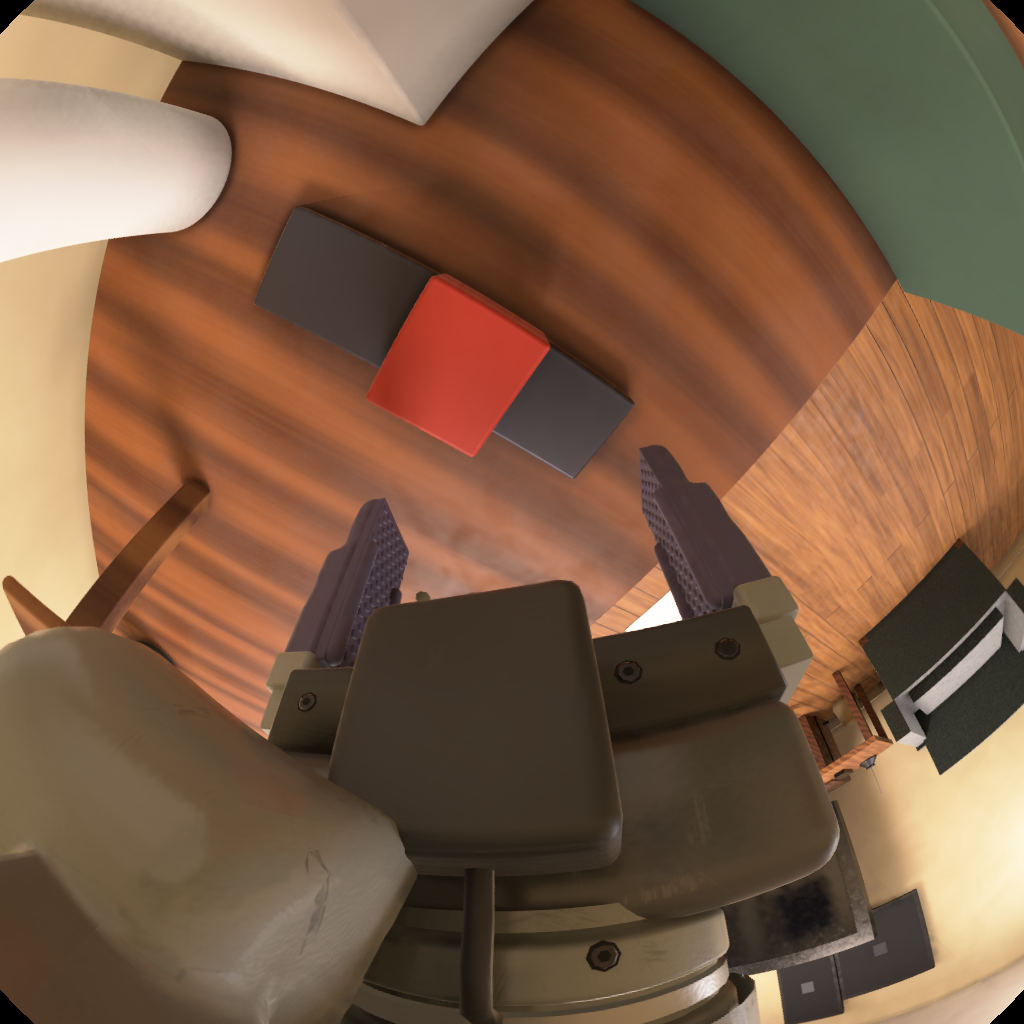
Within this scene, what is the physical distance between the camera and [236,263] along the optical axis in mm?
149

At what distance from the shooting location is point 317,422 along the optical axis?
20.0 centimetres

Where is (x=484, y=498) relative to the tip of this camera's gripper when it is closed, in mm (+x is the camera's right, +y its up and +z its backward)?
(-16, 4, -70)

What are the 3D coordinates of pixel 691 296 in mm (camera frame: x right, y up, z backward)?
(84, 101, -167)

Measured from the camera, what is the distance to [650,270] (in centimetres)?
16.1

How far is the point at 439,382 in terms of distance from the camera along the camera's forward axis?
150 millimetres

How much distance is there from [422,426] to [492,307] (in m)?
0.05

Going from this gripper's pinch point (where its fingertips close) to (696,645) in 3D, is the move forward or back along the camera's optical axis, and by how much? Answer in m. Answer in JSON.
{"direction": "back", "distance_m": 0.093}

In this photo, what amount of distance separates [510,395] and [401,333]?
0.05 meters

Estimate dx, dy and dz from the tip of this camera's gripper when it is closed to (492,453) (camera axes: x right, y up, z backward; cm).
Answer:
(-1.1, 2.6, -5.5)

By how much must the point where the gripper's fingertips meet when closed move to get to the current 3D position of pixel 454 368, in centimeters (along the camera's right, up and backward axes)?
(-2.2, 4.9, 1.1)

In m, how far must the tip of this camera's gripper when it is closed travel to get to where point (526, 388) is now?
0.06

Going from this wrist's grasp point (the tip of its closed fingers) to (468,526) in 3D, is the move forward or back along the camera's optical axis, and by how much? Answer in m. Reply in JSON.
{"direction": "forward", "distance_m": 0.080}

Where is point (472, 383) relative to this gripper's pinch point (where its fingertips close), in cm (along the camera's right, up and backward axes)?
(-1.6, 4.4, 0.8)

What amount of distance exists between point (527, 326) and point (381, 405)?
6.3 cm

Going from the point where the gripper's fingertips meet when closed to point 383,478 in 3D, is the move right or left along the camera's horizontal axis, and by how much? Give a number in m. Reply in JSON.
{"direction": "left", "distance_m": 0.071}

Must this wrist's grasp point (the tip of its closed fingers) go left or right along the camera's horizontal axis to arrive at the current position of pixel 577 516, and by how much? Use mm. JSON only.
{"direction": "right", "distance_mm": 35}

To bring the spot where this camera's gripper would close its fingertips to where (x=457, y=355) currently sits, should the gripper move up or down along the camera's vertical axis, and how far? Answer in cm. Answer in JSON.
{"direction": "up", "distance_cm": 5.3}

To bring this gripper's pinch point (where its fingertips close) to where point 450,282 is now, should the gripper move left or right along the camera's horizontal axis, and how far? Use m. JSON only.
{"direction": "left", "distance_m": 0.023}

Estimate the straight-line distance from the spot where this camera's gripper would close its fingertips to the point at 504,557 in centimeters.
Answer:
9.8
